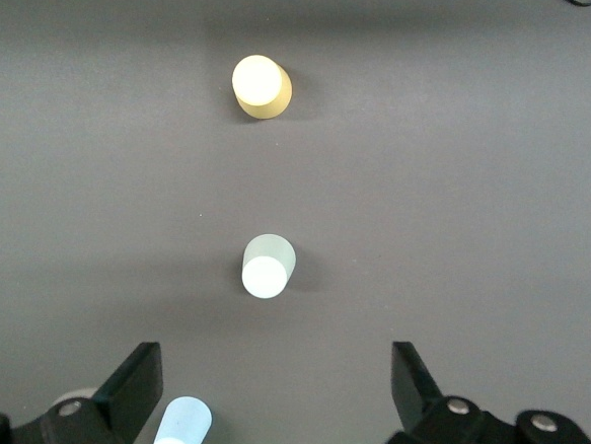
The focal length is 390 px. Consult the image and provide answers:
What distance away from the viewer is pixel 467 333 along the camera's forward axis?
0.596 m

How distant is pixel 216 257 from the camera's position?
1.902 ft

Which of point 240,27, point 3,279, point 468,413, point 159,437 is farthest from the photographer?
point 3,279

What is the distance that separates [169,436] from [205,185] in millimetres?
356

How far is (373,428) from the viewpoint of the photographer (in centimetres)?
63.1

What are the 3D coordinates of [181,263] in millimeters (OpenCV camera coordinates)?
(-168, 61, 582)

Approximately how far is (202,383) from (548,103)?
25.68 inches

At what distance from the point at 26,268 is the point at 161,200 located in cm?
23.7

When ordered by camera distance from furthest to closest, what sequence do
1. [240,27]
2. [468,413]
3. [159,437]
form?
[159,437], [240,27], [468,413]

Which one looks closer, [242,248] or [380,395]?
[242,248]

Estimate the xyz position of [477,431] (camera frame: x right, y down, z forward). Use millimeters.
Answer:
(45, 52, 96)

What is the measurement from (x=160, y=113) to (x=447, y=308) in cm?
50.4

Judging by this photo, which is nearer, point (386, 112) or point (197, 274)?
point (386, 112)

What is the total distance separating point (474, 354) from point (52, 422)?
62.5 centimetres

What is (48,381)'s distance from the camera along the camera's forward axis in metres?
0.624

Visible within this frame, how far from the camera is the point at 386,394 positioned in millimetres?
619

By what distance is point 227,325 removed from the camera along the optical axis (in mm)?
601

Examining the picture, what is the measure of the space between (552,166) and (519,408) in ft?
1.246

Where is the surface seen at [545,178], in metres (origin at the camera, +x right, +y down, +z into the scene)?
(0.353, -0.061, 0.548)

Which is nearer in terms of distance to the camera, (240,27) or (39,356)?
(240,27)

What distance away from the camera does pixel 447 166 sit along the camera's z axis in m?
0.548

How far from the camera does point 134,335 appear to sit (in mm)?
606

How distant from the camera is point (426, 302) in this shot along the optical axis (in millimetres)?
588
